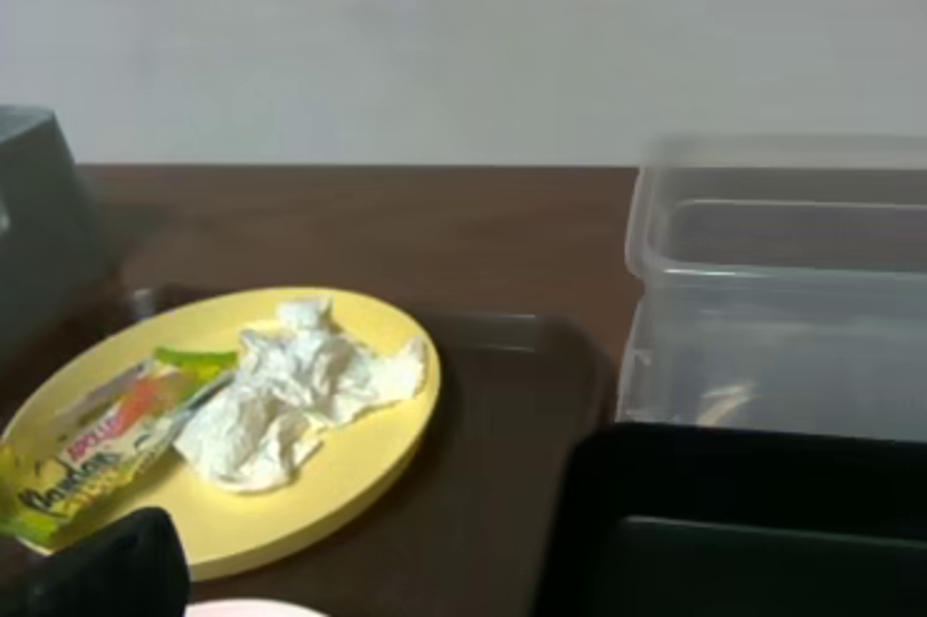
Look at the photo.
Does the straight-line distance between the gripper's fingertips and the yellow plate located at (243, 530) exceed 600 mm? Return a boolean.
False
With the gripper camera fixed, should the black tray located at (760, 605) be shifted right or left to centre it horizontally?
left
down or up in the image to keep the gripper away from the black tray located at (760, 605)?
up
